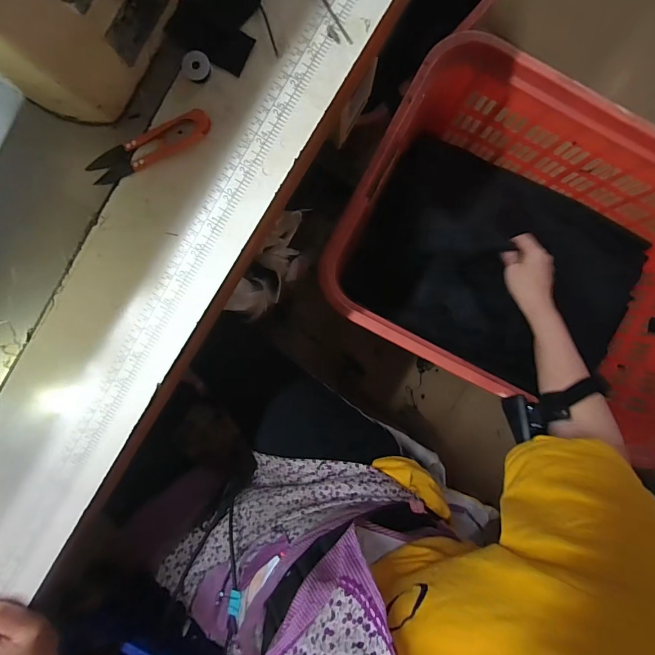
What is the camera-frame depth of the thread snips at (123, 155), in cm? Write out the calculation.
Opposite edges: (88, 171), (208, 115)
True size parallel to the image plane ≈ 10.1 cm
Size in pixels = sqrt((208 - 88)^2 + (171 - 115)^2) = 132 px
Focal length ≈ 370 px
Depth = focal length * true size / size in pixels = 370 * 10.1 / 132 = 28.3 cm
